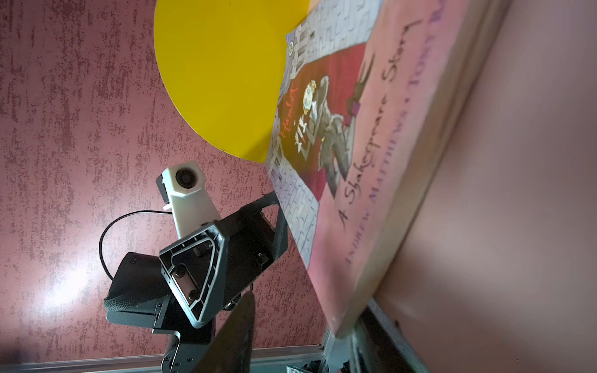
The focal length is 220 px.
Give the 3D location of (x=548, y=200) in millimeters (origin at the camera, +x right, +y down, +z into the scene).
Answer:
(47, 2, 42)

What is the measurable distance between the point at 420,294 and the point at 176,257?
17.7 cm

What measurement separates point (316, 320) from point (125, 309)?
709 mm

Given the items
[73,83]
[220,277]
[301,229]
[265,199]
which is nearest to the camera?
[301,229]

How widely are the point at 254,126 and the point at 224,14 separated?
0.10 meters

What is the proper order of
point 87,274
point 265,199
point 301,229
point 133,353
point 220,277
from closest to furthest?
point 301,229, point 220,277, point 265,199, point 87,274, point 133,353

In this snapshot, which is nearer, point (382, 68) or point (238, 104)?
point (382, 68)

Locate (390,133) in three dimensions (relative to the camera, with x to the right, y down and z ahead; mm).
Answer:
(29, -16, 69)

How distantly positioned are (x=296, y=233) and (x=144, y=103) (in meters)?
0.54

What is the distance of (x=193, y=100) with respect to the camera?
21.7 cm

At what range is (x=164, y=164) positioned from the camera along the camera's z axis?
538mm

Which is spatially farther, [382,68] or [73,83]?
[73,83]

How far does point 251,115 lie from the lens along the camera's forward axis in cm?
23.6

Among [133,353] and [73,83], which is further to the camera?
[133,353]

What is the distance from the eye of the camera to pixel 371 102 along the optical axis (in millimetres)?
80

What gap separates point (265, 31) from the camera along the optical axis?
0.22 meters

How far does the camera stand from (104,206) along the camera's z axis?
0.52m

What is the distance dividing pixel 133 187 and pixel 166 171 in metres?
0.41

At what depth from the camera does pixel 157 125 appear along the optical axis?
1.680 ft

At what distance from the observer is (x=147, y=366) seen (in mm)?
641

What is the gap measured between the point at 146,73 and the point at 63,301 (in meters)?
0.56

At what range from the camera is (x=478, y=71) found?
0.05 meters

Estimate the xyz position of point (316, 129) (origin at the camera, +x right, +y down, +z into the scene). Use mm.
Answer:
(11, -31, 129)
